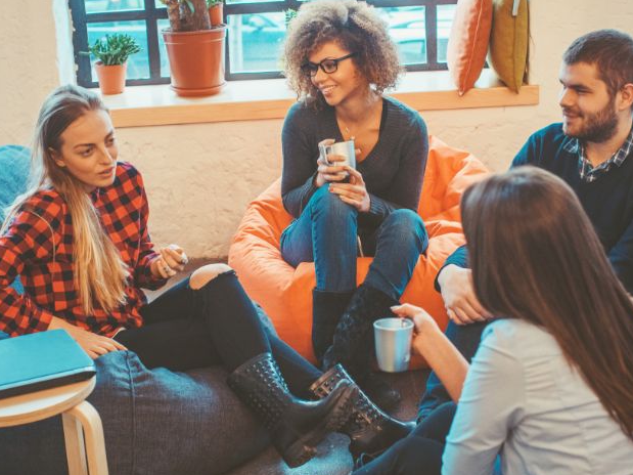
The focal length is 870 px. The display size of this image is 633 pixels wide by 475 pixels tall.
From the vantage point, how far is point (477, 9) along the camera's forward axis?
3595 millimetres

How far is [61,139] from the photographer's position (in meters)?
2.15

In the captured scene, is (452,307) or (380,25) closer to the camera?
(452,307)

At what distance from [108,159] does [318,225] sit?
0.67 m

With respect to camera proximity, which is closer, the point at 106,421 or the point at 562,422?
the point at 562,422

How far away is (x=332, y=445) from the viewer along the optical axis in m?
2.34

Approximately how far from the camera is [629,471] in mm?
1282

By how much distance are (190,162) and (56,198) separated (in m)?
1.75

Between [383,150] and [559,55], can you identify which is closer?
[383,150]

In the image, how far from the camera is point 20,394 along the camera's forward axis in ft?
5.32

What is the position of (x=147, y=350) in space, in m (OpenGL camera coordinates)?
(-0.44, -0.29, -2.27)

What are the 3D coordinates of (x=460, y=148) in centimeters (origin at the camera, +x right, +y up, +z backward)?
(64, 39, -387)

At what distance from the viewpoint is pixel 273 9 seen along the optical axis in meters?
4.26

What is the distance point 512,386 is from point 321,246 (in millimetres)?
1313

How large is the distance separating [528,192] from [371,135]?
1.63 m

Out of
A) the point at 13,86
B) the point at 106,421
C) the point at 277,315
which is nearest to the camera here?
the point at 106,421

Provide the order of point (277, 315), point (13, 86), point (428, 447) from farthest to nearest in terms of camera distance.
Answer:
point (13, 86)
point (277, 315)
point (428, 447)

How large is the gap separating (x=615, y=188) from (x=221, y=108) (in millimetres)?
2014

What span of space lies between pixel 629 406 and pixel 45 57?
3.13 m

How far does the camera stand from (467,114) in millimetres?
3830

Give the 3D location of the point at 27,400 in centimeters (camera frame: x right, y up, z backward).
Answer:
(-53, -30, -161)

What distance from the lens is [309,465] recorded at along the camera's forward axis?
2.25m

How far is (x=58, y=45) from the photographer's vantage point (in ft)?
12.4
